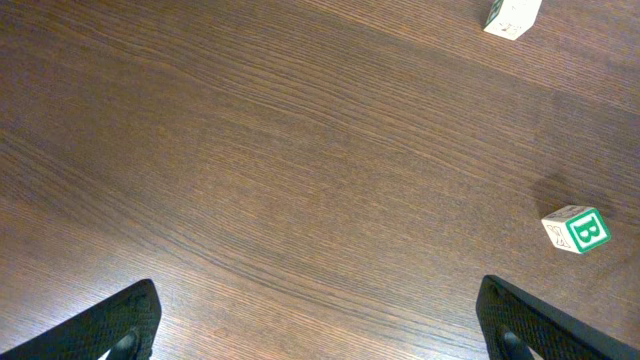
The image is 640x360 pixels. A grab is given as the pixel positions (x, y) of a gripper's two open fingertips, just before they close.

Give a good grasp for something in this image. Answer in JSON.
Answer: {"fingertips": [[549, 187], [582, 267]]}

